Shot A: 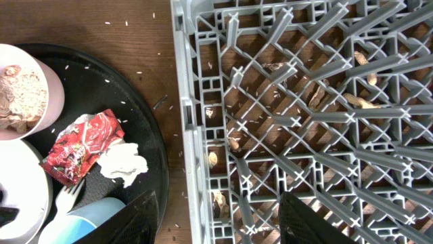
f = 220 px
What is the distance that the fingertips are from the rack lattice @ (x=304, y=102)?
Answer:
Distance is 0.250 m.
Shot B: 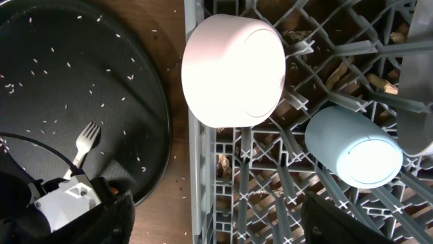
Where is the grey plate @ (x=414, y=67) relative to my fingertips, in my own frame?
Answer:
Travel 0.205 m right, 0.028 m up and 0.156 m forward.
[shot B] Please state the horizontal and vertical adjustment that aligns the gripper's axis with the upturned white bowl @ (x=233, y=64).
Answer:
I'd say 0.015 m right and 0.039 m up.
